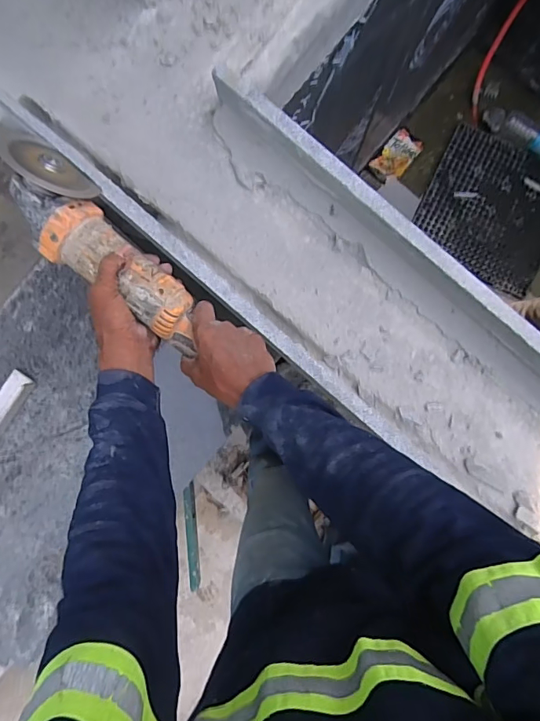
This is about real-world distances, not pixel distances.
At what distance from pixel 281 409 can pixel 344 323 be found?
19.2 cm

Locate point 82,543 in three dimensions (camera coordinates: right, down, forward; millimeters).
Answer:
(-156, 153, 370)

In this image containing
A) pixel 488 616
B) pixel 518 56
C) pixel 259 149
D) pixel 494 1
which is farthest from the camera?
pixel 518 56

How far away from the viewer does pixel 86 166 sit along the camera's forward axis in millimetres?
517

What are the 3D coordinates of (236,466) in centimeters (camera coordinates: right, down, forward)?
(-10.0, 31.8, 133.4)

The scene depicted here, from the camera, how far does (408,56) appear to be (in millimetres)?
1046

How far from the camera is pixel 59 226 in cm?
48.1

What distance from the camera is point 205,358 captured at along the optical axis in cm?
48.3

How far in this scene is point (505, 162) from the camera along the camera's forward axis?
1554 millimetres

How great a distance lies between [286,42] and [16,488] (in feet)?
2.905

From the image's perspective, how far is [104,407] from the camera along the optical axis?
0.447 meters

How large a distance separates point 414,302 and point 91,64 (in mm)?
518

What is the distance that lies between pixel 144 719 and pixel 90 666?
55 millimetres

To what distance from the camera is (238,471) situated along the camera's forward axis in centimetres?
132.9

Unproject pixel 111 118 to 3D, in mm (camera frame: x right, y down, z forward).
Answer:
(-205, -314, 575)

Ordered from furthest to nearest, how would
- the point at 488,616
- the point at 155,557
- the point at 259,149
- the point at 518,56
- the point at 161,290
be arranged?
1. the point at 518,56
2. the point at 259,149
3. the point at 161,290
4. the point at 155,557
5. the point at 488,616

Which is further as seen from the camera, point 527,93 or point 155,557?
point 527,93

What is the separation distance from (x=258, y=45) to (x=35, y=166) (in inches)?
12.81

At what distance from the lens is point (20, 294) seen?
848 mm

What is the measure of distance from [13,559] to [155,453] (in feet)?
2.138

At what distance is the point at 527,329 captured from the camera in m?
0.498

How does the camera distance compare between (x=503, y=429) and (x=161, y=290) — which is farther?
(x=503, y=429)

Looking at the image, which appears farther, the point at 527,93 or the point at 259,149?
the point at 527,93
